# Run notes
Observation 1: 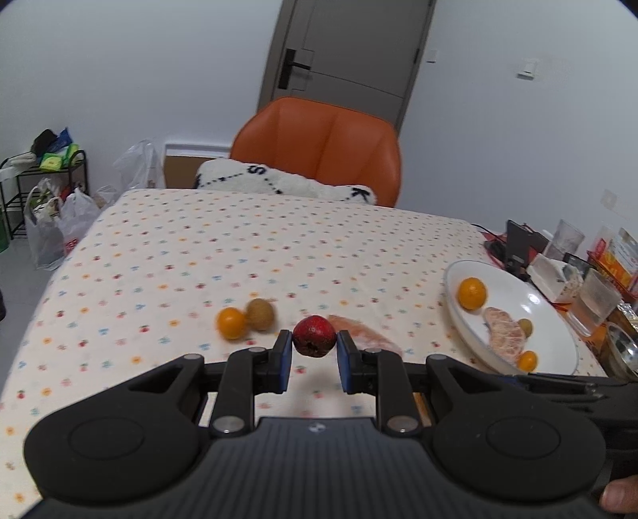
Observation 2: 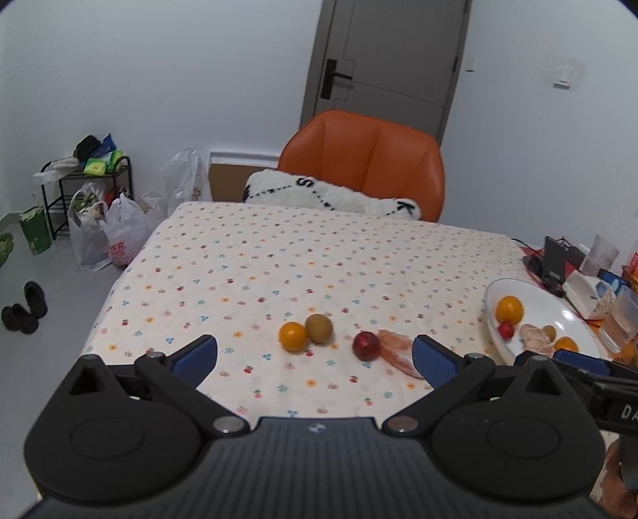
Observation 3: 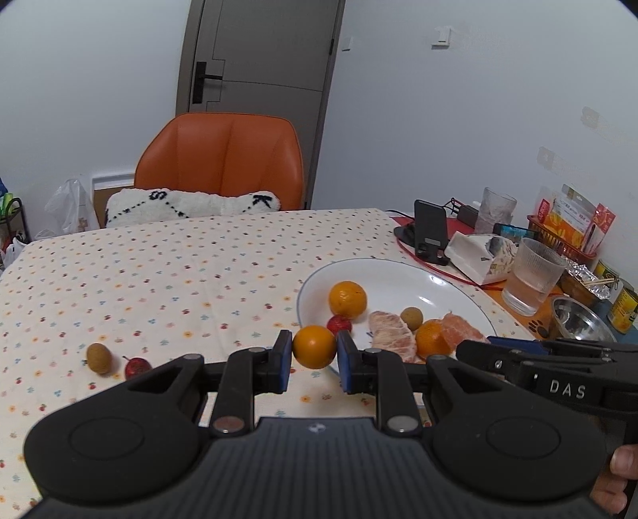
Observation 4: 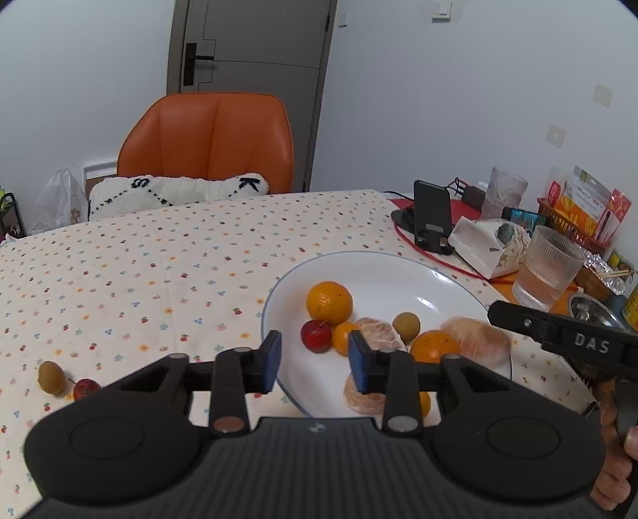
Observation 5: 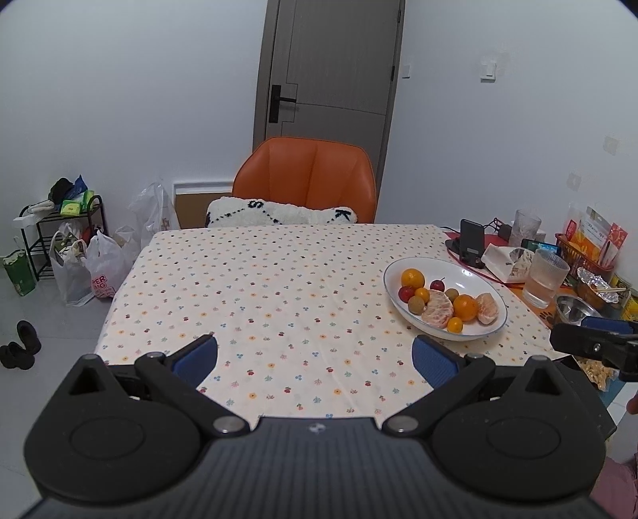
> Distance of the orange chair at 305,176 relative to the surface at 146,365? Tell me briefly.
Estimated: 95.2 cm.
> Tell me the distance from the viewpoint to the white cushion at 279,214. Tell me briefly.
It's roughly 89.4 cm from the lens.
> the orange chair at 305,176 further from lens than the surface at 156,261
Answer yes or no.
yes
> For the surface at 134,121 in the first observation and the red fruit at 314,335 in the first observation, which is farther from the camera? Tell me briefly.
It would be the surface at 134,121 in the first observation.
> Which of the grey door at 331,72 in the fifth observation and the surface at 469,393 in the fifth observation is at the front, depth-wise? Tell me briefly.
Closer: the surface at 469,393 in the fifth observation
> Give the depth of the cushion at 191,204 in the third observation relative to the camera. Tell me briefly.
It's 67.2 cm away.
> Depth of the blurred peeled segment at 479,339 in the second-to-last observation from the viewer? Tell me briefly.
The camera is 21.3 cm from the blurred peeled segment at 479,339 in the second-to-last observation.
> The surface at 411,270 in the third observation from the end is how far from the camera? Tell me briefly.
It's roughly 34.7 cm from the lens.
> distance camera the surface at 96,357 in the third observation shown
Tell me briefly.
That's 18.4 cm.
